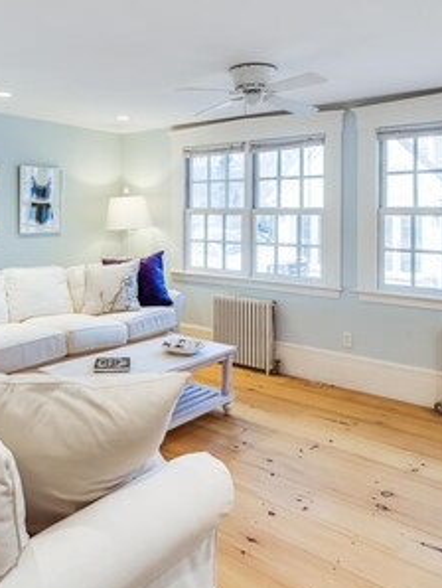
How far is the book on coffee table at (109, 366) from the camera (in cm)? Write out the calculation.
Opposite edges: (92, 365), (131, 365)
Actual size: about 22.3 cm
Apparent size = 131 - 92 = 39 px
Focal length: about 540 px
Depth = focal length * actual size / apparent size = 540 * 22.3 / 39 = 308.8 cm
